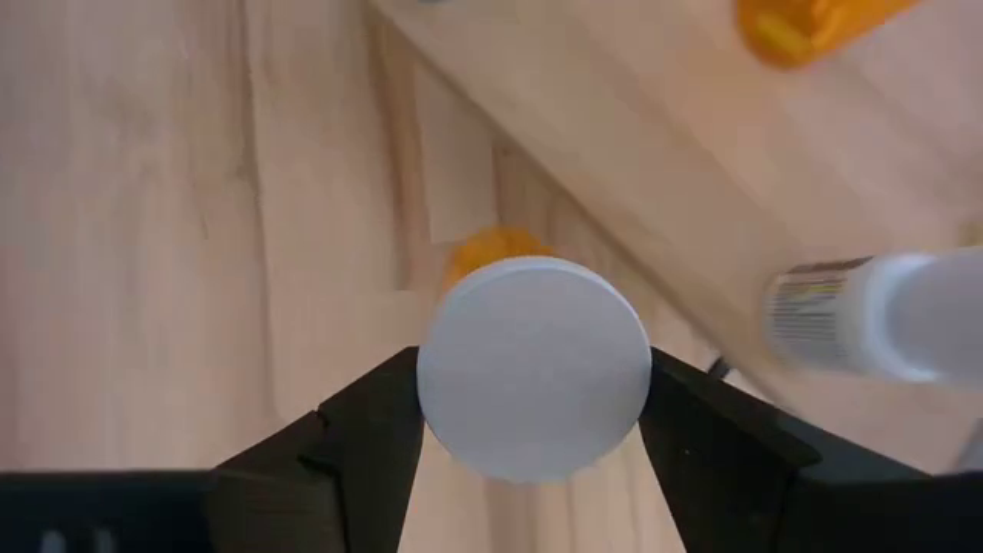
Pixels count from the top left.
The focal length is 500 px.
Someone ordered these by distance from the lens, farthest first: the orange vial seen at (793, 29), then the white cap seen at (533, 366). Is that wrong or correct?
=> correct
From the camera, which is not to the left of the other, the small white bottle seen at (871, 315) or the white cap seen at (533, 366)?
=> the small white bottle
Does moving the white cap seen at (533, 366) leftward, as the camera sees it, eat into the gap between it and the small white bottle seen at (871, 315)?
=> no
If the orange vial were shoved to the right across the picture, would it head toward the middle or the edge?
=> the edge
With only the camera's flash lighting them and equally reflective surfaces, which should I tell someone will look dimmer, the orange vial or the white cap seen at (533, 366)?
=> the orange vial
